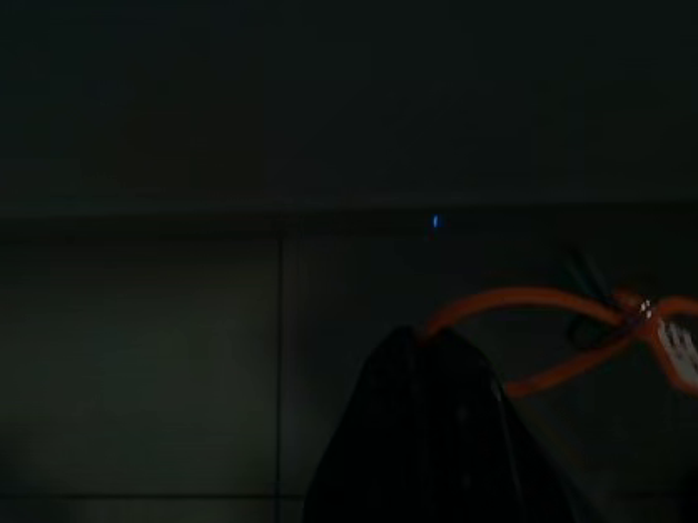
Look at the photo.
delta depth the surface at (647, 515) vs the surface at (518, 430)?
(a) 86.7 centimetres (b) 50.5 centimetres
b
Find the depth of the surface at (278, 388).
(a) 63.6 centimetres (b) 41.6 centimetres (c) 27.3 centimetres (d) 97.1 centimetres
a
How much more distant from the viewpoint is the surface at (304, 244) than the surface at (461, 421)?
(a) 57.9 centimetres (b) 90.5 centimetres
a
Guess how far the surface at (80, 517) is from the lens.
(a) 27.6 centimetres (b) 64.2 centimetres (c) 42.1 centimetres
b
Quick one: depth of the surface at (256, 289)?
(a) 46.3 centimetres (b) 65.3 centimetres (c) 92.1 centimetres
b
